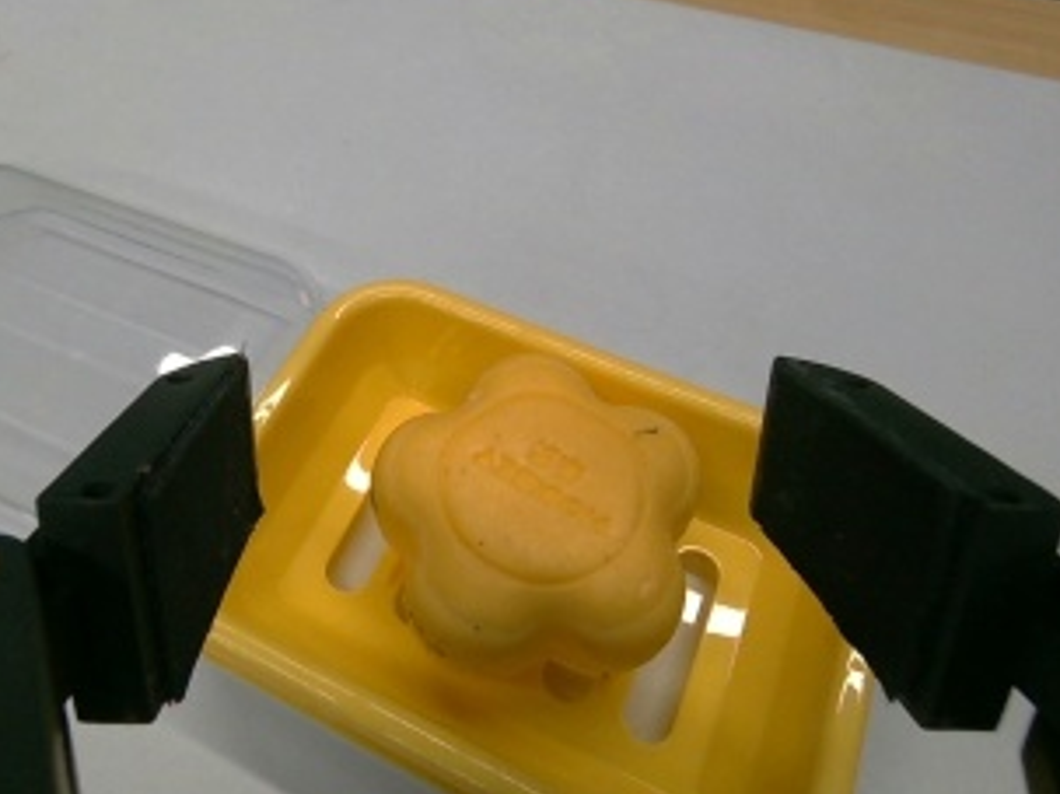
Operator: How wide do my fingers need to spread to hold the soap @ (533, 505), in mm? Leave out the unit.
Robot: 59
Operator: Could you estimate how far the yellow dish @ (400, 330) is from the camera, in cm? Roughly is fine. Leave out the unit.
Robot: 18
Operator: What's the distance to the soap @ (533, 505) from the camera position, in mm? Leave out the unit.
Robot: 138
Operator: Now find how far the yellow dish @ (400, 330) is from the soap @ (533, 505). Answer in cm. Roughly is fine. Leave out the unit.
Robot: 6
